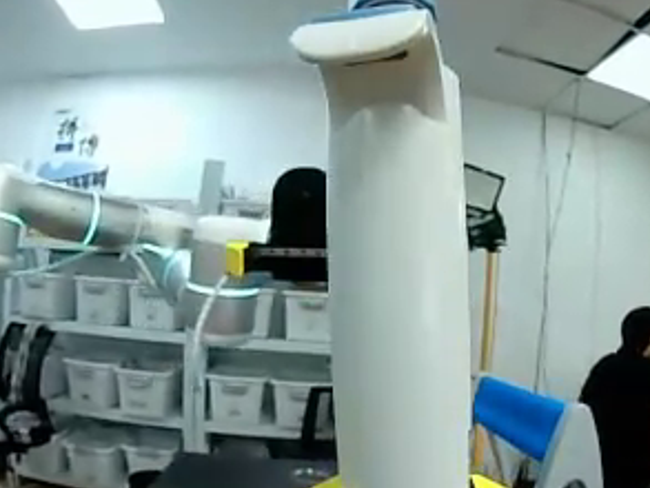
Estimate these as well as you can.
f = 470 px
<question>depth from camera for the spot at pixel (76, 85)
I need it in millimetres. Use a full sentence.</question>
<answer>In camera coordinates, the spot at pixel (76, 85) has a depth of 2920 mm.</answer>
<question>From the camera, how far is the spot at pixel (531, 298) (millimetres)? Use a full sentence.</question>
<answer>The distance between the lens and the spot at pixel (531, 298) is 2754 mm.</answer>
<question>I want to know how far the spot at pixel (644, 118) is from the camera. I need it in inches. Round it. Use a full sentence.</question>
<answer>The depth of the spot at pixel (644, 118) is 106 in.</answer>
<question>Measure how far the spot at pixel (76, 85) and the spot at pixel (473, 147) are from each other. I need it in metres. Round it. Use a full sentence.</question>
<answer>The distance separating the spot at pixel (76, 85) and the spot at pixel (473, 147) is roughly 2.82 m.</answer>
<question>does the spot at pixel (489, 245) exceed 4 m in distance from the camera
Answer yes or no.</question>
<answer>no</answer>
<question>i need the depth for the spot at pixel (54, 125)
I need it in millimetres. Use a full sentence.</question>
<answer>The depth of the spot at pixel (54, 125) is 2879 mm.</answer>
